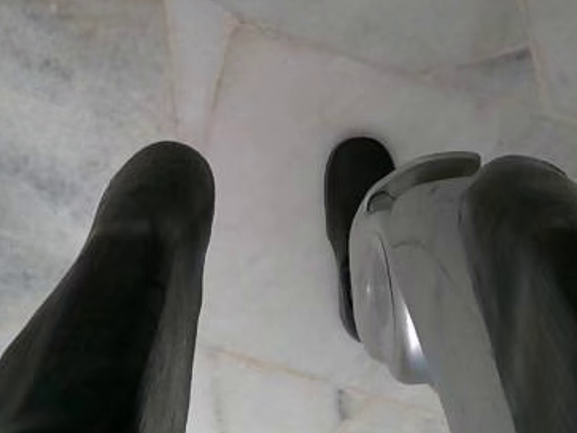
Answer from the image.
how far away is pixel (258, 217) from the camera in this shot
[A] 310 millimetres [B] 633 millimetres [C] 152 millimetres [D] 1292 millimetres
B

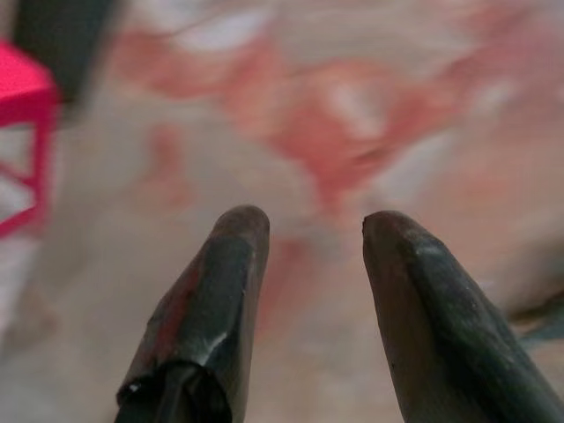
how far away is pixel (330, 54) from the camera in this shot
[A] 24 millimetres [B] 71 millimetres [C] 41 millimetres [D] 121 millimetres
D

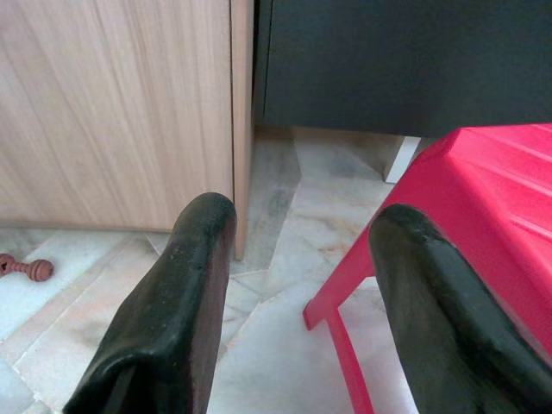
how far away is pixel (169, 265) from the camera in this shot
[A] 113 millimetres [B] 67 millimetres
B

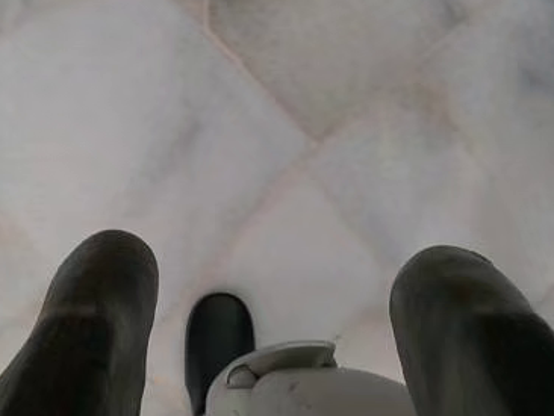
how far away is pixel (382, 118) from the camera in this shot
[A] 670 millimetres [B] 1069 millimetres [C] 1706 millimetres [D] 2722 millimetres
A

